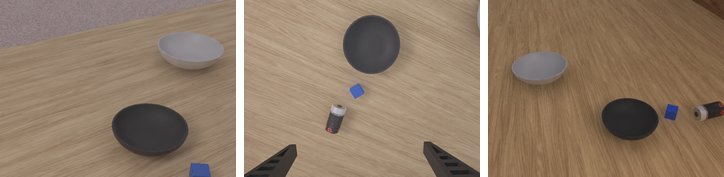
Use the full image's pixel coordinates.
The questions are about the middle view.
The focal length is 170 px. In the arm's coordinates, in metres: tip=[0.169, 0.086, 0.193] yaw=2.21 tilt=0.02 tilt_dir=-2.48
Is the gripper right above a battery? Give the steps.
Battery: at (335, 118)
Going straight down, the gripper lands at: (360, 81)
Error right in the picture ≈ -0.057 m
Error up in the picture ≈ -0.075 m
Picture right, in the arm's axes = (cos(yaw), sin(yaw)) = (cos(2.21), sin(2.21)) = (-0.597, 0.803)
Picture up, in the arm's axes = (-sin(yaw), cos(yaw)) = (-0.803, -0.597)
Move = error right · picture right + error up · picture up = -0.057 · (-0.597, 0.803) + (-0.075) · (-0.803, -0.597) = (0.094, -0.001) m
New position = tip + move = (0.169, 0.086) + (0.094, -0.001) = (0.263, 0.085) m
Length of the move = √(0.094² + (-0.001)²) = 0.094 m
Lined up (within 0.02 m)? 0.094 ≥ 0.02, so no
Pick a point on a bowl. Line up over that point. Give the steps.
Bowl: at (371, 44)
Going straight down, the gripper lands at: (360, 81)
Error right in the picture ≈ 0.025 m
Error up in the picture ≈ 0.081 m
Picture right, in the arm's axes = (cos(yaw), sin(yaw)) = (cos(2.21), sin(2.21)) = (-0.597, 0.803)
Picture up, in the arm's axes = (-sin(yaw), cos(yaw)) = (-0.803, -0.597)
Move = error right · picture right + error up · picture up = 0.025 · (-0.597, 0.803) + 0.081 · (-0.803, -0.597) = (-0.080, -0.028) m
New position = tip + move = (0.169, 0.086) + (-0.080, -0.028) = (0.089, 0.058) m
Length of the move = √((-0.080)² + (-0.028)²) = 0.085 m
Lined up before the move (within 0.02 m)? 0.085 ≥ 0.02, so no
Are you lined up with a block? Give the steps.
Block: at (357, 90)
Going straight down, the gripper lands at: (360, 81)
Error right in the picture ≈ -0.008 m
Error up in the picture ≈ -0.016 m
Picture right, in the arm's axes = (cos(yaw), sin(yaw)) = (cos(2.21), sin(2.21)) = (-0.597, 0.803)
Picture up, in the arm's axes = (-sin(yaw), cos(yaw)) = (-0.803, -0.597)
Move = error right · picture right + error up · picture up = -0.008 · (-0.597, 0.803) + (-0.016) · (-0.803, -0.597) = (0.018, 0.003) m
New position = tip + move = (0.169, 0.086) + (0.018, 0.003) = (0.187, 0.089) m
Length of the move = √(0.018² + 0.003²) = 0.018 m
Lined up (within 0.02 m)? 0.018 < 0.02, so yes
